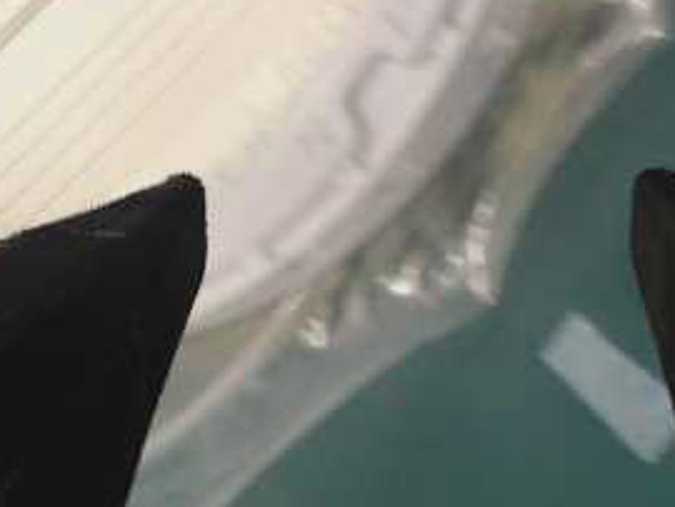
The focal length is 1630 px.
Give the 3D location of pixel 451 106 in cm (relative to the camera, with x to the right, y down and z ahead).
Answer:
(1.4, -1.8, 19.6)

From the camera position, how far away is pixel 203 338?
0.221 metres

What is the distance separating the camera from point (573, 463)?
7.88 inches

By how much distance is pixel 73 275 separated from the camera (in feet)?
0.425

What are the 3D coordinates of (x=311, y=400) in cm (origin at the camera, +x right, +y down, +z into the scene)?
(-0.3, 1.9, 21.6)

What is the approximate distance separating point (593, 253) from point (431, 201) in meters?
0.022

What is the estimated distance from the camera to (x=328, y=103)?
203 millimetres

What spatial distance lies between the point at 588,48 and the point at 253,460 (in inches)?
2.86

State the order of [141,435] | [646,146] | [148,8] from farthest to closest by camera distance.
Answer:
[148,8]
[646,146]
[141,435]

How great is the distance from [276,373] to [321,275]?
1.6cm

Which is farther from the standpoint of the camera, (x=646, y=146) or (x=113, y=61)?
(x=113, y=61)

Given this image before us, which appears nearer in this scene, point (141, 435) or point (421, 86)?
point (141, 435)

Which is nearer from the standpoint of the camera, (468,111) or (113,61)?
(468,111)

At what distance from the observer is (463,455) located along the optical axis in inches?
8.19

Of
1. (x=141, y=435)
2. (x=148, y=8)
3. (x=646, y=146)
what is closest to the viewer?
(x=141, y=435)

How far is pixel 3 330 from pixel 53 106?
4.56 inches

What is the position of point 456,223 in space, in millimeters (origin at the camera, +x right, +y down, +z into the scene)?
(15, -4, 203)

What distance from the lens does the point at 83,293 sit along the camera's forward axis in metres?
0.131

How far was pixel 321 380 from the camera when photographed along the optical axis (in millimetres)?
215

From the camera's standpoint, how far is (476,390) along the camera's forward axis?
0.677 feet

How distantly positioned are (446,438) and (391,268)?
23 millimetres

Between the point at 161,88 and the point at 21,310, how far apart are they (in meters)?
0.102

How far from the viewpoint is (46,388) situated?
12.7cm
